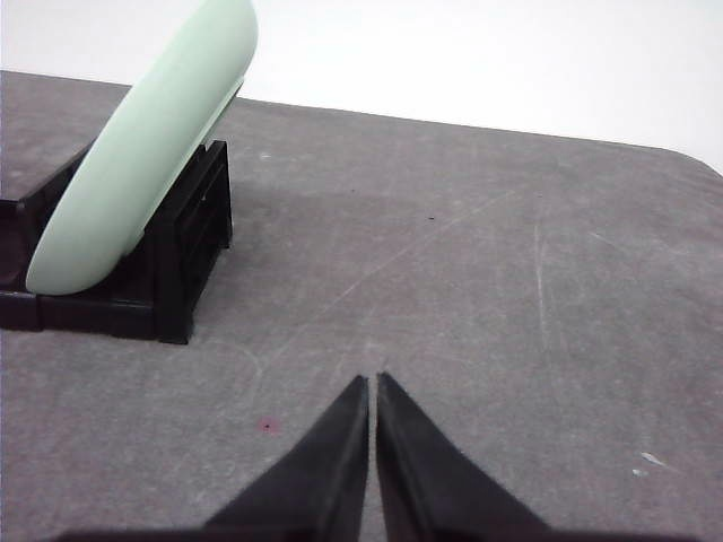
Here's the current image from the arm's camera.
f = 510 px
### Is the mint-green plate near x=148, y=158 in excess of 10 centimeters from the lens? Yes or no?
yes

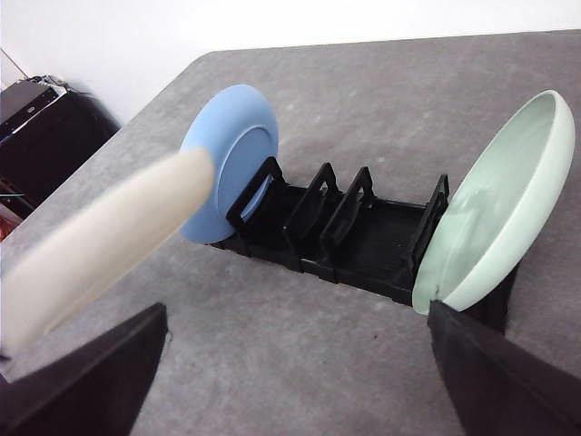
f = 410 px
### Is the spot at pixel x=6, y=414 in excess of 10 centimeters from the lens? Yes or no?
no

